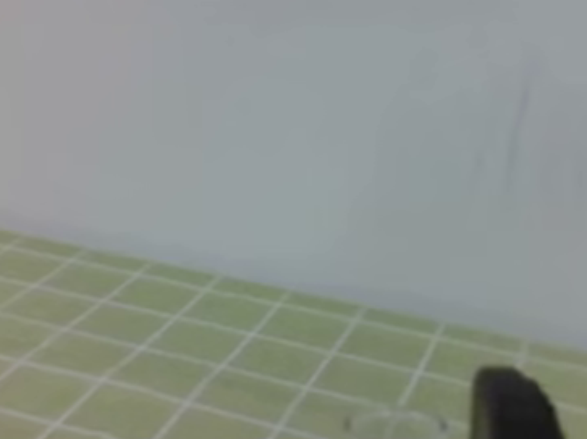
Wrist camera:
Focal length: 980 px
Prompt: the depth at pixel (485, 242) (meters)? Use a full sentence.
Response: The range from the camera to pixel (485, 242) is 0.562 m.

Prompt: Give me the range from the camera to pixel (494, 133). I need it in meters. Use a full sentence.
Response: Looking through the camera, pixel (494, 133) is about 0.538 m away.

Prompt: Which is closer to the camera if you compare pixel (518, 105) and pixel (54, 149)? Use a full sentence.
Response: Depth-wise, of pixel (518, 105) and pixel (54, 149), the nearer is pixel (518, 105).

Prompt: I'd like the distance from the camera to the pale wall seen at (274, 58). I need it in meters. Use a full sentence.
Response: The depth of the pale wall seen at (274, 58) is 0.569 m.

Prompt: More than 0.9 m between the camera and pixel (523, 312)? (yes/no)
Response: no

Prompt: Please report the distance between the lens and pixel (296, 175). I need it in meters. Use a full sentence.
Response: In camera coordinates, pixel (296, 175) has a depth of 0.590 m.

